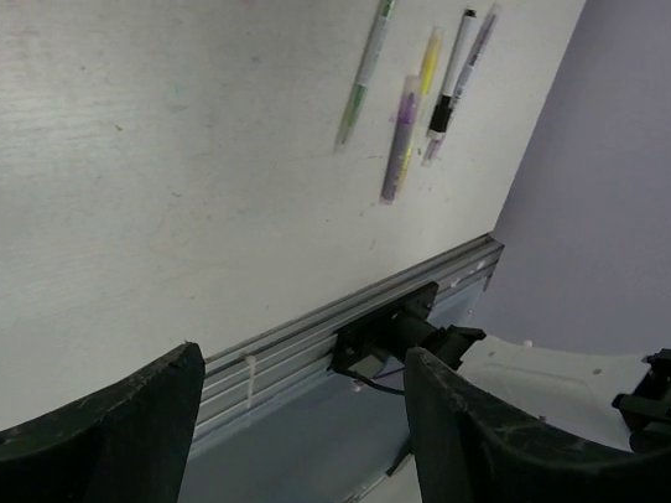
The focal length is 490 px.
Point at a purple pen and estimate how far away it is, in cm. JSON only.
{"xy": [409, 104], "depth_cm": 42.6}
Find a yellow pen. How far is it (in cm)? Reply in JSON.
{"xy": [433, 46], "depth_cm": 41.0}
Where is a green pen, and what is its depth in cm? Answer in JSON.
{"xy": [354, 112], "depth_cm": 38.2}
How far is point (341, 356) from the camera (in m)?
0.585
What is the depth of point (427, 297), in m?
0.685
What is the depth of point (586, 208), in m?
0.691
